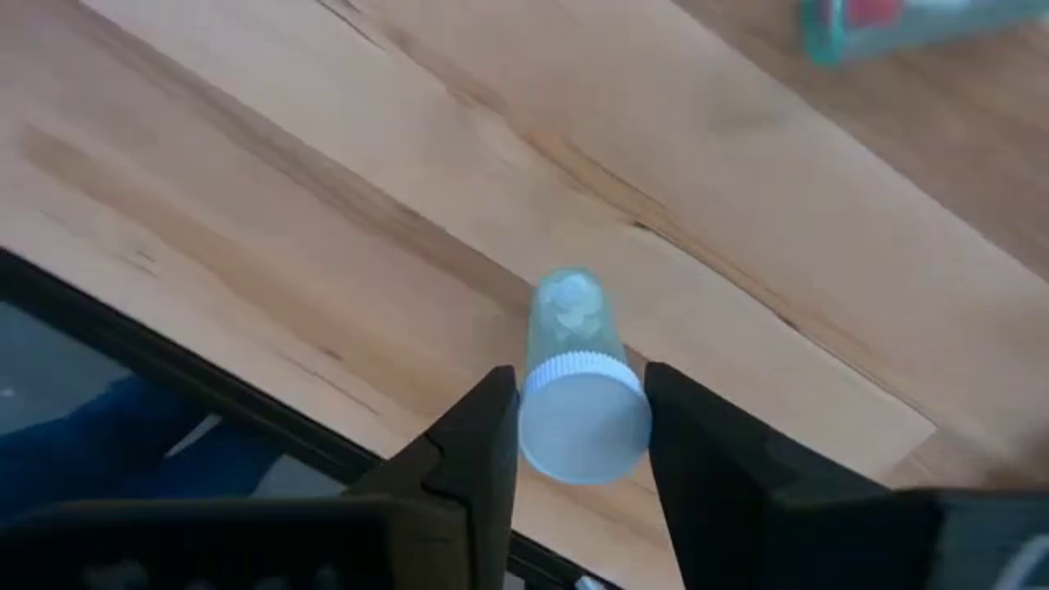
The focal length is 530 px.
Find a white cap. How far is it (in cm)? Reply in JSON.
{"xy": [584, 420], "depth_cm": 9.5}
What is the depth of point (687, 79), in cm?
14.4
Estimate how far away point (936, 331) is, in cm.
16.5
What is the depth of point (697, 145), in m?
0.150
